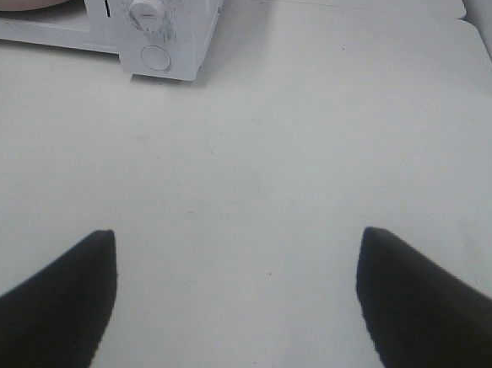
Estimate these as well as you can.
<question>how much to move the arm left or right and up or down so it lines up with the microwave at pixel (148,13)
Tell me briefly.</question>
<answer>Shift 8.5 centimetres left and 4.8 centimetres up.</answer>
<question>Does the round button at pixel (156,58) lie closer than 20 centimetres to the tips of the claw? (Y/N)</question>
<answer>N</answer>
<question>How far forward of the tool tip is the microwave at pixel (148,13), along the tool axis? Tell me briefly.</question>
<answer>Approx. 36.2 centimetres.</answer>
